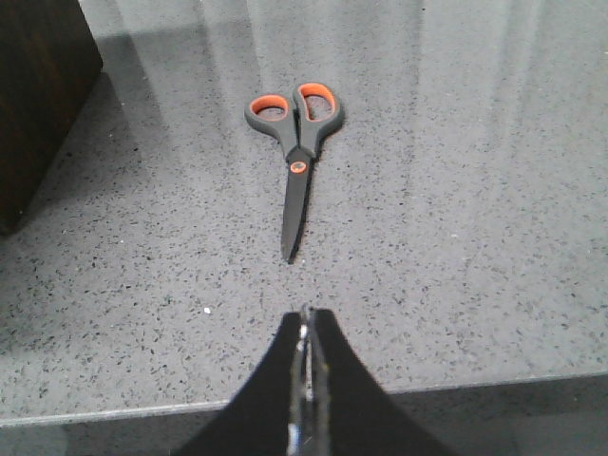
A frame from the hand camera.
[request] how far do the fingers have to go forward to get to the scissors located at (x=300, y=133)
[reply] 25.1 centimeters
